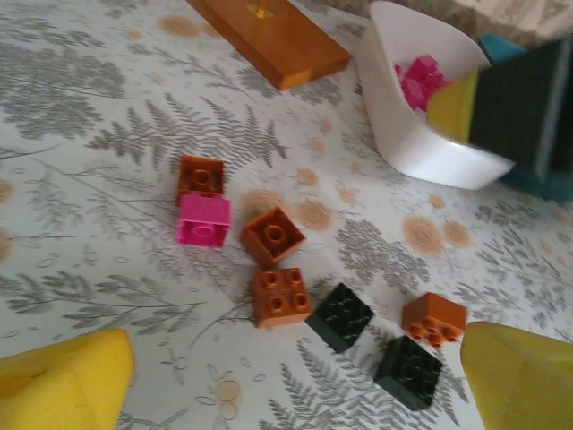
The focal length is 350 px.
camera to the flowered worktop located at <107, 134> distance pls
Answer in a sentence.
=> The depth is 263 millimetres.
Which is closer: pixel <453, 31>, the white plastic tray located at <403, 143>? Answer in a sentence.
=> Pretty sure it's the white plastic tray located at <403, 143>.
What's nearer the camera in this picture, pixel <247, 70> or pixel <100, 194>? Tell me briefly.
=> Pixel <100, 194>, by the look of it.
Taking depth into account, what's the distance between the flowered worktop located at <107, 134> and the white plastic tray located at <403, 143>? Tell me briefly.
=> Close to 249 millimetres.
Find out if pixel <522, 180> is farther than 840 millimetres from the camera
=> nope
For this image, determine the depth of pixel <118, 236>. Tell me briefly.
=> Depth: 223 millimetres.
